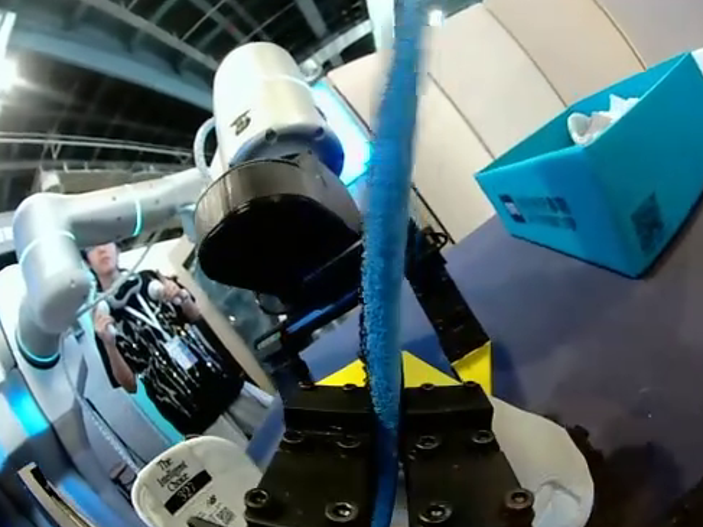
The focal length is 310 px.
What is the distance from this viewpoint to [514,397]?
0.715 ft

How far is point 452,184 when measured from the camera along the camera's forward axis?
72.46 inches

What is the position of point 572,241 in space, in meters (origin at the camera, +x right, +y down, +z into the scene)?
(0.262, -0.022, 0.294)

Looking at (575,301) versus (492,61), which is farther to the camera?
(492,61)

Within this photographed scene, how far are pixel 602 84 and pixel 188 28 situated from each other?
528.7 centimetres

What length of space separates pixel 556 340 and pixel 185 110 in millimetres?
6043

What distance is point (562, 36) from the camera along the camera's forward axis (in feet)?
4.423

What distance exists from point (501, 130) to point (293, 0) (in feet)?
14.620

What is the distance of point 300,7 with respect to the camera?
379.6 centimetres

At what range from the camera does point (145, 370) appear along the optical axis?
1049mm

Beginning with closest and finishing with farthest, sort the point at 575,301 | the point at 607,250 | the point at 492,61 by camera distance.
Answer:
the point at 607,250
the point at 575,301
the point at 492,61

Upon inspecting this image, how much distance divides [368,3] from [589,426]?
563.2cm

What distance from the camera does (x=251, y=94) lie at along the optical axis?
0.205m

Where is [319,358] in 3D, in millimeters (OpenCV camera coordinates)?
(-81, 232, 717)

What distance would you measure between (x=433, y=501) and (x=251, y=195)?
0.118 m

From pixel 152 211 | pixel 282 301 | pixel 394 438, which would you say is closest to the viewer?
pixel 394 438

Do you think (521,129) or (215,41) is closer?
(521,129)

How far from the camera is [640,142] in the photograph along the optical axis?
16.2 cm

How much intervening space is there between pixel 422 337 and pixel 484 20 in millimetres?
2452

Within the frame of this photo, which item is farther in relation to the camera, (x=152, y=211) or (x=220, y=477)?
(x=152, y=211)

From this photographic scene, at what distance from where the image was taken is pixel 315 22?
13.910ft

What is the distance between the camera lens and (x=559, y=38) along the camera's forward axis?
4.501ft

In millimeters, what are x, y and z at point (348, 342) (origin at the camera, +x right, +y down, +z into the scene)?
(-9, 180, 676)
